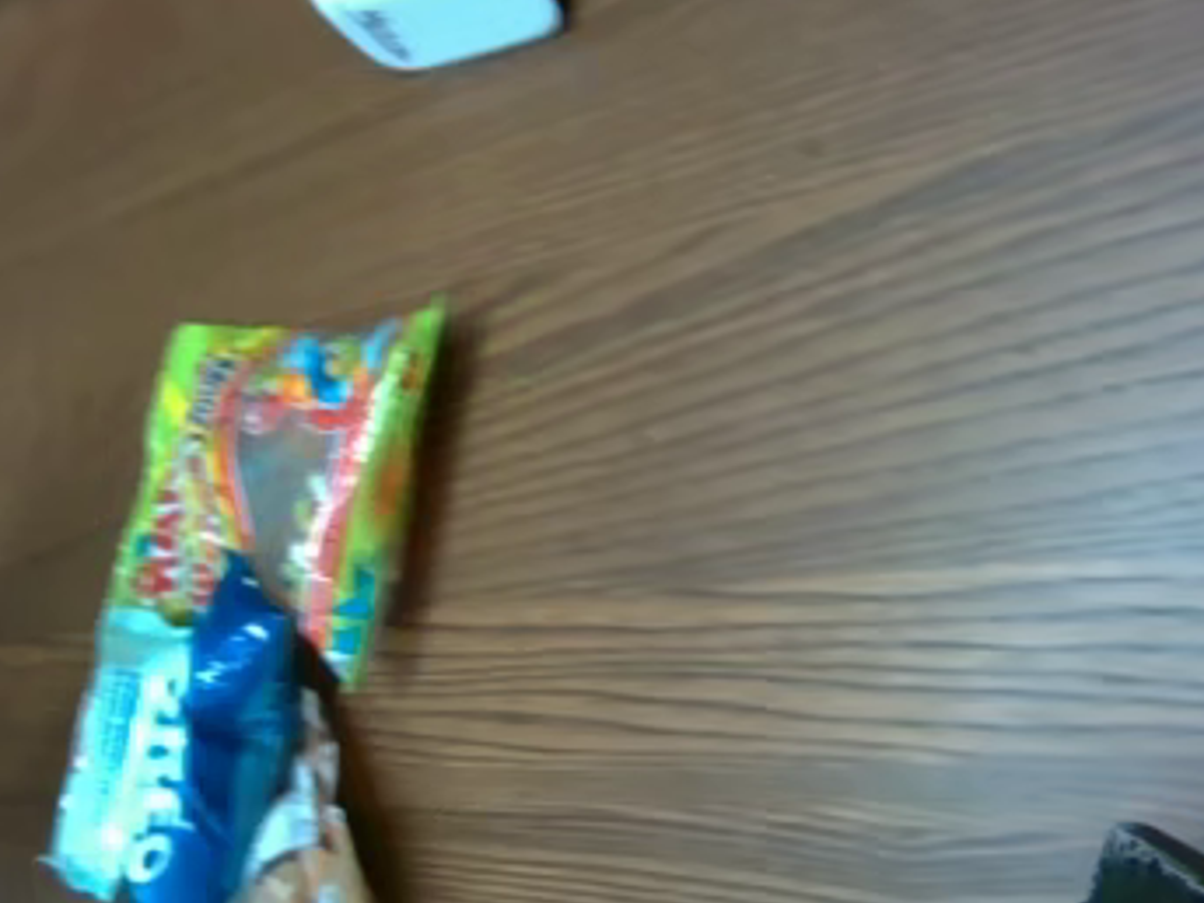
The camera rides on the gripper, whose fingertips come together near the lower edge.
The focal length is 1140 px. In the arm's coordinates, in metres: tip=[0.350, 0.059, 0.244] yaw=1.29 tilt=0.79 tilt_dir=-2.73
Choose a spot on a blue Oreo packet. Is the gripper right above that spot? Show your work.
Blue Oreo packet: at (187, 729)
Going straight down, the gripper lands at: (1042, 718)
Gap right in the image ~ -0.276 m
Gap up in the image ~ -0.012 m
Image right, in the arm's axes = (cos(yaw), sin(yaw)) = (cos(1.29), sin(1.29)) = (0.277, 0.961)
Image up, in the arm's axes = (-sin(yaw), cos(yaw)) = (-0.961, 0.277)
Move = gap right * image right + gap up * image up = -0.276 * (0.277, 0.961) + (-0.012) * (-0.961, 0.277) = (-0.065, -0.269) m
Target = tip + move = (0.350, 0.059) + (-0.065, -0.269) = (0.285, -0.210) m
Distance to move = sqrt((-0.065)**2 + (-0.269)**2) = 0.277 m
Lined up (within 0.02 m)? 0.277 >= 0.02, so no
